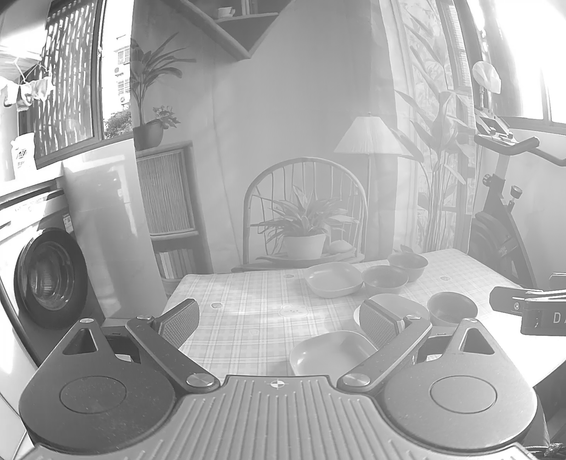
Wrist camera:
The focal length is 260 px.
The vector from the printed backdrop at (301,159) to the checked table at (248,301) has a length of 436 millimetres.
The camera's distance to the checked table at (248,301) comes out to 624 millimetres.
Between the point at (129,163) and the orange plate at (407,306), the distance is 1292 millimetres.
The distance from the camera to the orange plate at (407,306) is 497 millimetres.
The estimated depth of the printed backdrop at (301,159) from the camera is 759 millimetres.
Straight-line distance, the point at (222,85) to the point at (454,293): 818 millimetres.
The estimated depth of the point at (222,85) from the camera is 672 millimetres.
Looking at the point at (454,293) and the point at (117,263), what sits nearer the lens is the point at (454,293).
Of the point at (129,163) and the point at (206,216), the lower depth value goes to the point at (206,216).
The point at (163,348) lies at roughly 74 millimetres from the camera.
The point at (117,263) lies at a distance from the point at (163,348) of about 1521 millimetres.
